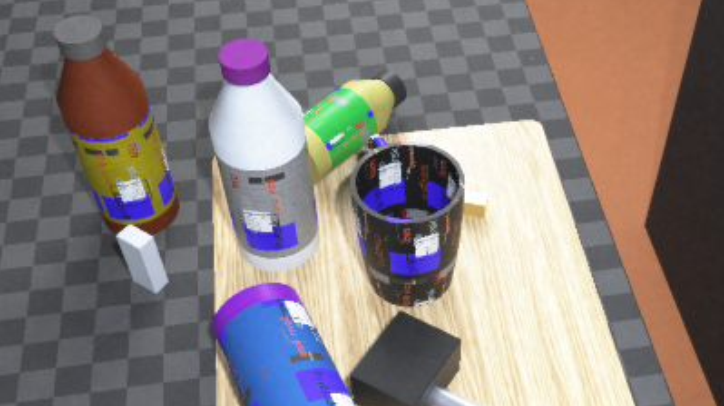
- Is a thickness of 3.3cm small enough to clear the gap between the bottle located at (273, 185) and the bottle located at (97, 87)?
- yes
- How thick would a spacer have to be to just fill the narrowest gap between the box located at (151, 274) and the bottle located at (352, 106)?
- 13.4cm
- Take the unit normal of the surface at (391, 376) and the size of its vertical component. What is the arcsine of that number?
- 90 deg
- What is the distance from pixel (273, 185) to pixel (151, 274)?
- 11.6cm
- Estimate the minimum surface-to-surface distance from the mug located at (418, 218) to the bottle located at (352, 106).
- 4.0cm
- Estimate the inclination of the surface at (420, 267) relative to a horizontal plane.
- 86 deg
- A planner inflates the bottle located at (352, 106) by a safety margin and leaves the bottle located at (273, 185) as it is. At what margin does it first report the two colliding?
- 2.4cm
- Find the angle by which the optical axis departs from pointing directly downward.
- 44 deg
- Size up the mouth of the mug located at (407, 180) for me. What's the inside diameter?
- 6.9cm
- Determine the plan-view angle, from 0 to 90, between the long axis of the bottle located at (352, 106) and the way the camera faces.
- 46 deg
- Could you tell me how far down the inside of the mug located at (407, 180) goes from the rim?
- 9.3cm
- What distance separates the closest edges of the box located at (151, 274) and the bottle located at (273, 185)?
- 5.6cm
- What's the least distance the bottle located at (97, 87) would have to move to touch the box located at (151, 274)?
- 3.3cm
